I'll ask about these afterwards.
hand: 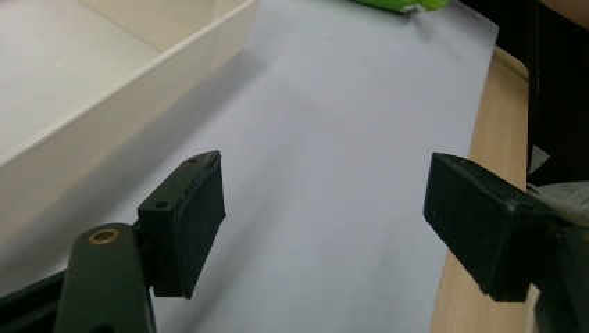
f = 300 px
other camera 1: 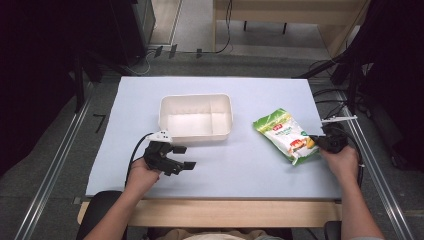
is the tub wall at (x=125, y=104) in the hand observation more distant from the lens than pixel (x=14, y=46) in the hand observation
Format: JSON {"value": false}
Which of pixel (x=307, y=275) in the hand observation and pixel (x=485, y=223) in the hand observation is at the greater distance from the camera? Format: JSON {"value": "pixel (x=307, y=275) in the hand observation"}
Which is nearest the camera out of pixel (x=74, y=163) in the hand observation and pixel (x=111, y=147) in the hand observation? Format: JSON {"value": "pixel (x=74, y=163) in the hand observation"}
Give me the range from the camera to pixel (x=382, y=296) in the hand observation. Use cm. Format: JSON {"value_cm": 15.9}
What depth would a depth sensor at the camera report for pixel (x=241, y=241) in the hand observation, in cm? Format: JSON {"value_cm": 15.1}
